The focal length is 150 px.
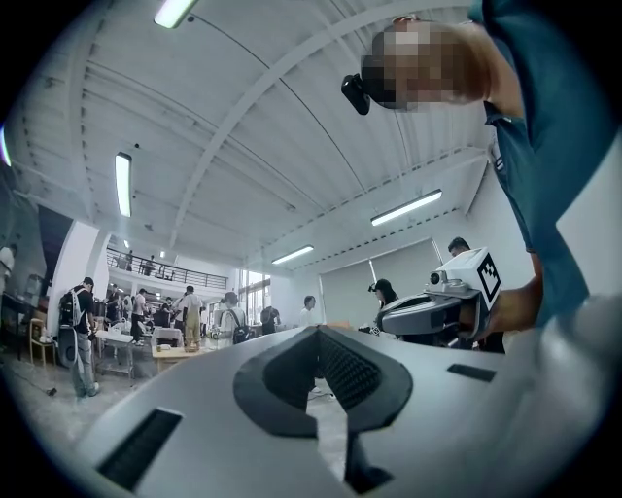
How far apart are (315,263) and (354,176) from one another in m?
3.295

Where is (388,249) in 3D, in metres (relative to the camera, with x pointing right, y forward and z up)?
(1.961, 3.570, 0.056)

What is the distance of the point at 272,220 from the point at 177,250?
2.297m

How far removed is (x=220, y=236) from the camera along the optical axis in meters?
2.731

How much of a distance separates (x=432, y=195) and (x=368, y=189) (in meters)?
0.944

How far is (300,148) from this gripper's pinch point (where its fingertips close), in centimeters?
172.9

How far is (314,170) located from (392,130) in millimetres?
1005

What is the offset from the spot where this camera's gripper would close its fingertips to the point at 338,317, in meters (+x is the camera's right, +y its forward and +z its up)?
(0.752, 3.956, -1.887)

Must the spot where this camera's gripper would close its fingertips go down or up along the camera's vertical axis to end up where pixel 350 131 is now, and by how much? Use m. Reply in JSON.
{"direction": "up", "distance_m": 1.286}

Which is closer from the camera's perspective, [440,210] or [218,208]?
[218,208]

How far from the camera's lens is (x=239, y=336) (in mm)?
1647

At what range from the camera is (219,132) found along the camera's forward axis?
94.7cm

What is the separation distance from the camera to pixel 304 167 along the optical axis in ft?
5.306

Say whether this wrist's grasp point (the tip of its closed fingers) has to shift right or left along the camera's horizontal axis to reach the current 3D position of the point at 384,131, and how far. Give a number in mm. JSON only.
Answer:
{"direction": "right", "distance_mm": 758}

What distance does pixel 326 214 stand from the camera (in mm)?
2472

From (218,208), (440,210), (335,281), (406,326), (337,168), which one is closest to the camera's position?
(406,326)

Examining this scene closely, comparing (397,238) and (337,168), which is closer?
(337,168)

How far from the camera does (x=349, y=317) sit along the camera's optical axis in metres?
3.891

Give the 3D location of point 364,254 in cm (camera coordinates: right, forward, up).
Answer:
(143.4, 390.4, -7.5)

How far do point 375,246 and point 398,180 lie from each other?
2.160 meters

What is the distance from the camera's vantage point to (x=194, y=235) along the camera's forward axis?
254.0cm

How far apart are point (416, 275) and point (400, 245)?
84.5cm

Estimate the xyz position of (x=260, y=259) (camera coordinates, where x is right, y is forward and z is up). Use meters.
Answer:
(-1.439, 3.939, -0.211)

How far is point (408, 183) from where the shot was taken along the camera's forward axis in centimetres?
185.5

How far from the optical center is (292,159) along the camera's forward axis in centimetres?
148.9

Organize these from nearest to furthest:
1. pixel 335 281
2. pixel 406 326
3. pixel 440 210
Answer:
pixel 406 326
pixel 440 210
pixel 335 281

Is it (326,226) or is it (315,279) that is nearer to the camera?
(326,226)
